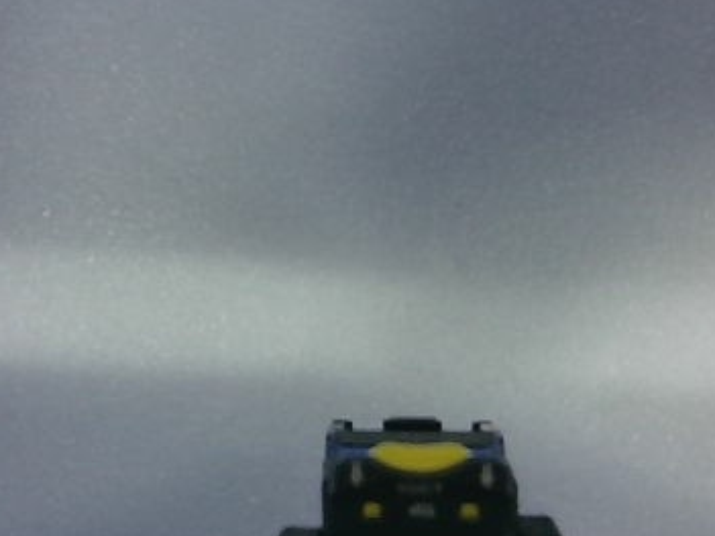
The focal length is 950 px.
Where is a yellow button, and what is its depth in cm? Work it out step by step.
Pixel: (406, 457)
Endpoints: (373, 458), (467, 458)
Apparent size = 467 - 373 = 94 px
Physical size ≈ 1.5 cm
Depth = focal length × physical size / apparent size = 950 × 1.5 / 94 = 15.2 cm
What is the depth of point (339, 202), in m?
0.188
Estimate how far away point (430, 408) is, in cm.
19.8
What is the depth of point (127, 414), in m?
0.193
